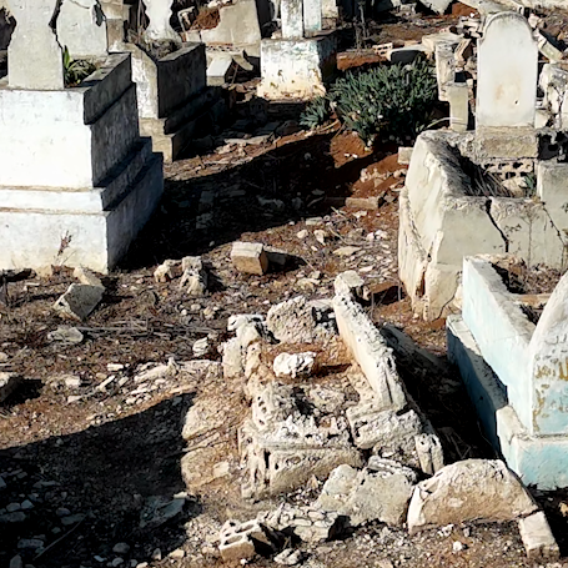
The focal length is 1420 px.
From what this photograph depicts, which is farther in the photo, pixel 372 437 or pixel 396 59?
pixel 396 59

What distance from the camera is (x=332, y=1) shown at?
617 inches

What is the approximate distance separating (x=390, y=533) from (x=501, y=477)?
18.3 inches

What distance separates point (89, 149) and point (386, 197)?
7.74 feet

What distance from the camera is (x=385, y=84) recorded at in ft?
36.8

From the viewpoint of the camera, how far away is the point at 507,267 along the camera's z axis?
690 centimetres

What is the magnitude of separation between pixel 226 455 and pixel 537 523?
1491 mm

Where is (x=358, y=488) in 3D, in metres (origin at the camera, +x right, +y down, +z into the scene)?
(0.28, 0.77, 5.42)

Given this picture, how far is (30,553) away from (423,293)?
3.02 m

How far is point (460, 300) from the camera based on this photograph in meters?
7.41

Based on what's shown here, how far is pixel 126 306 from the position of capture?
8.55 metres

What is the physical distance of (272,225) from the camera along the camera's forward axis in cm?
998

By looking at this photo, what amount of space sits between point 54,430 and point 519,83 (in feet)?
11.7

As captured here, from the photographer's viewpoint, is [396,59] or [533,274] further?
[396,59]

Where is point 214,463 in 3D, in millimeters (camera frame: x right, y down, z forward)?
(-293, 753, 6067)

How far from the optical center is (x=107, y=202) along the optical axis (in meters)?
9.00

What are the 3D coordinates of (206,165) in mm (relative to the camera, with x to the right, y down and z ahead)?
(-623, -957, 11466)

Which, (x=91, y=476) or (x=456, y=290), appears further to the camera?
(x=456, y=290)

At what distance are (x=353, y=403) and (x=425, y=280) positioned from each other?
2.11m

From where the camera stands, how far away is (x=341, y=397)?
5.95m

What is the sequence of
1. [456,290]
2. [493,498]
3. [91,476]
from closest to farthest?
[493,498] → [91,476] → [456,290]

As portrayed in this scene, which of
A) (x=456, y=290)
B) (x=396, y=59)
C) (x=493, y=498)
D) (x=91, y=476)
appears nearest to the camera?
(x=493, y=498)

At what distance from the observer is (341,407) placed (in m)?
5.87
